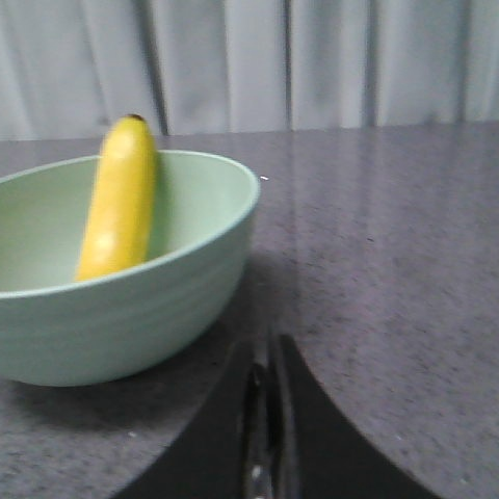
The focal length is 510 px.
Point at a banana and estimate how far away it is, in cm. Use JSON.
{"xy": [115, 241], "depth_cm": 33.4}
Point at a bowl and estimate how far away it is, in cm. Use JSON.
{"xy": [4, 300], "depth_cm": 21.9}
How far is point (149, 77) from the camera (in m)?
0.761
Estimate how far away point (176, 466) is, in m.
0.068
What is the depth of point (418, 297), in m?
0.352
